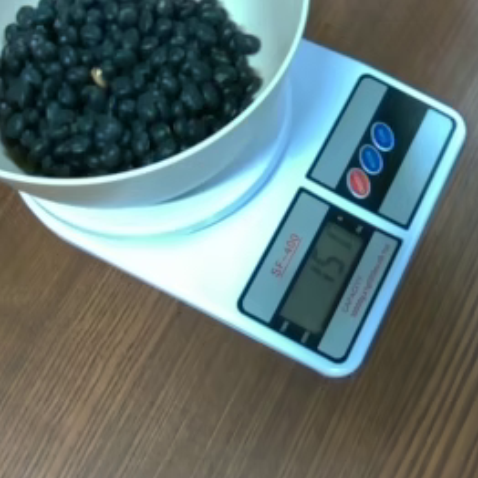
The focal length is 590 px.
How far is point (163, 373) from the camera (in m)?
0.28
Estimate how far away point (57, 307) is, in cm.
29.5
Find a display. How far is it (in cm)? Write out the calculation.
Location: (309, 305)
Opposite edges: (299, 325), (346, 230)
Size in the image = √((346 − 299)² + (325 − 230)²) = 106 px
True size ≈ 5.1 cm
Depth = focal length × true size / size in the image = 590 × 5.1 / 106 = 28.4 cm
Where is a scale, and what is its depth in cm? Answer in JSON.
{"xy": [281, 247], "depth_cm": 27.9}
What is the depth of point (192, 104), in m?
0.26
